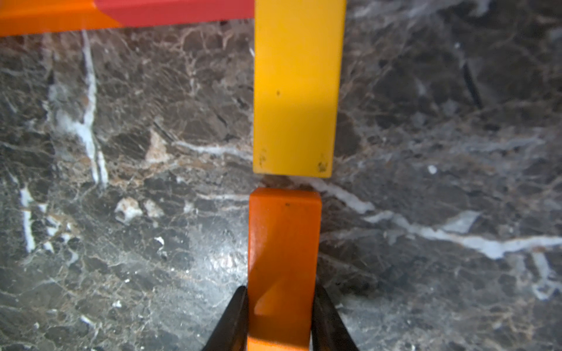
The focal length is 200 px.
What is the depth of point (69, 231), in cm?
11.3
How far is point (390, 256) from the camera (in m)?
0.088
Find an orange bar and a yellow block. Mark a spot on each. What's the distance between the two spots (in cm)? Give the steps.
Orange bar: pixel (285, 212), depth ~ 7.7 cm
Yellow block: pixel (299, 27), depth ~ 6.3 cm
Difference in the image plane ~ 5.8 cm
Depth difference = 7.7 - 6.3 = 1.4 cm
Straight-line distance = sqrt(difference in the image plane**2 + depth difference**2) = sqrt(5.8**2 + 1.4**2) = 6.0 cm
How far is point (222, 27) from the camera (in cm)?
8.1
